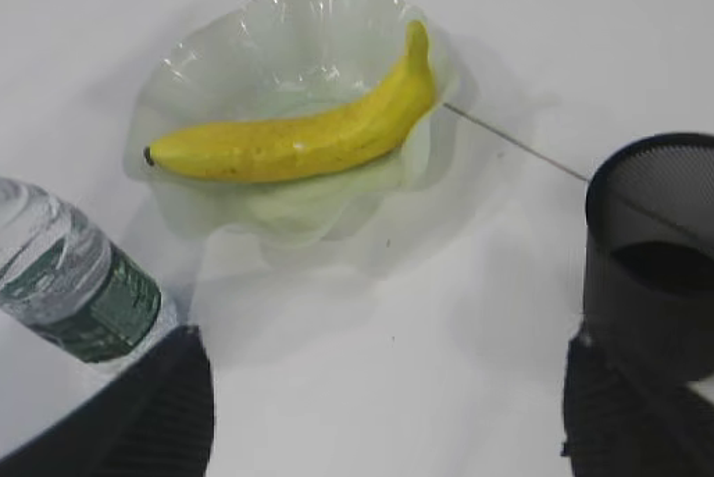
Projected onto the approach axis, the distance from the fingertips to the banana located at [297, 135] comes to 0.32 m.
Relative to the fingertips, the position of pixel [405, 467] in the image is lower.
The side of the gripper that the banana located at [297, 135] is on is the left.
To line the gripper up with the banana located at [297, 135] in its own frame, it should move 0.05 m to the left and 0.07 m down.
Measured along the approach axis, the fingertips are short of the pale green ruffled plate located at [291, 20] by 0.42 m.
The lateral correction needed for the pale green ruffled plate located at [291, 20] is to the left.
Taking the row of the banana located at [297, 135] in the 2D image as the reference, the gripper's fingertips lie below it.
